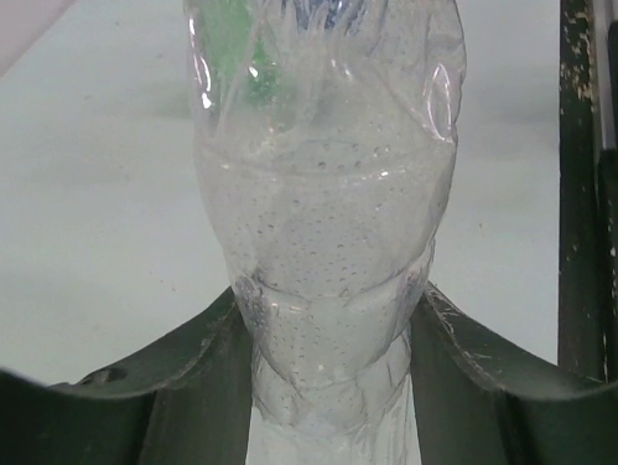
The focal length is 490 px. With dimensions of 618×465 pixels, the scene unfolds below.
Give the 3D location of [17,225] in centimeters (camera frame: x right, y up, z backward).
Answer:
(-28.3, 0.7, -48.9)

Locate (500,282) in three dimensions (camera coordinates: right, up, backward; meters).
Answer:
(0.133, -0.034, -0.328)

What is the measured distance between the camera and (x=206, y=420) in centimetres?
8.6

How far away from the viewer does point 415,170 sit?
9.0 cm

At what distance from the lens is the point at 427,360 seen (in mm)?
110

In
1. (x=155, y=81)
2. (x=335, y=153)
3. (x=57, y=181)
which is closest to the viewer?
(x=335, y=153)

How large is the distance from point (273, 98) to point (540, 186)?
33.9 cm

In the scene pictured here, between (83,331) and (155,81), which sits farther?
(155,81)

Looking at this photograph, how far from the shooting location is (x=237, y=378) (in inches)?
4.30

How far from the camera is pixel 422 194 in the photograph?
0.094 m

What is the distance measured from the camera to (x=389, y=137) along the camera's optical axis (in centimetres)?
8.6

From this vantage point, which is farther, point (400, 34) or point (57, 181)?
point (57, 181)

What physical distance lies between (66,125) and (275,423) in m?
0.547

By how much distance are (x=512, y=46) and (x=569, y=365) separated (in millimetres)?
331

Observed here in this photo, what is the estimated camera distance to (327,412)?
121 millimetres

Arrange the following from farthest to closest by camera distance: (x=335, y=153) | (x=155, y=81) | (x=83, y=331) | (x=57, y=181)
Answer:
(x=155, y=81)
(x=57, y=181)
(x=83, y=331)
(x=335, y=153)

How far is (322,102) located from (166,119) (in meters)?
0.488

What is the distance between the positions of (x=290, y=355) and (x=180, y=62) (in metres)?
0.564

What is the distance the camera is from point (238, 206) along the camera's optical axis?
9.3cm

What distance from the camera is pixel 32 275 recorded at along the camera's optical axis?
44.2 centimetres

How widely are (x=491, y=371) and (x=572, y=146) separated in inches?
14.75

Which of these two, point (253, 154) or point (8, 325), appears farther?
point (8, 325)

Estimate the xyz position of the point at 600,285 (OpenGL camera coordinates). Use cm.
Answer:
(19.4, -3.6, -30.9)
